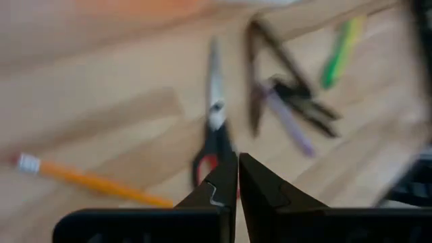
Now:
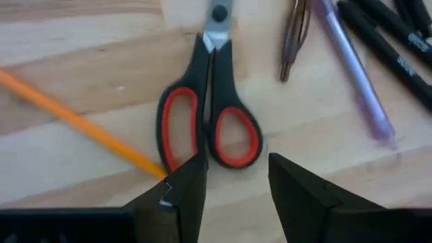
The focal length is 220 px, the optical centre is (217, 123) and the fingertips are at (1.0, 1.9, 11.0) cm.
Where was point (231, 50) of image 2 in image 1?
[225, 126]
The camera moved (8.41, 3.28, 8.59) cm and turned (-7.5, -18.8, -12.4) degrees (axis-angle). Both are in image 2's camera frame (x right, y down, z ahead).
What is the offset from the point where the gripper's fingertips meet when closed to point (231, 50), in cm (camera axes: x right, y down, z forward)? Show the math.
Match in image 1: (225, 126)
Lens distortion: small
Corrected for the turn = (225, 126) rotated by (7.5, 18.8, 12.4) degrees = (303, 106)
Shift in x = 303 - 231 = 72 px
Pixels from centre = 303 - 217 = 86 px
Depth = (focal length * move right - pixels from centre * move ahead) / shift = (220 * 8.41 - 86 * 8.59) / 72 = (1850.2 - 738.74) / 72 = 1111.46 / 72 = 15.4 cm
Right of the camera = (x - centre x) * depth / focal length = (231 - 217) * 15.4 / 220 = 1.0 cm
Down from the camera = (y - centre y) * depth / focal length = (50 - 123) * 15.4 / 220 = -5.1 cm
Offset = (right, down, depth) - fingertips = (1.0, -5.1, 15.4) - (1.0, 1.9, 11.0) = (0.0, -7.0, 4.4) cm
Between the fingers? no
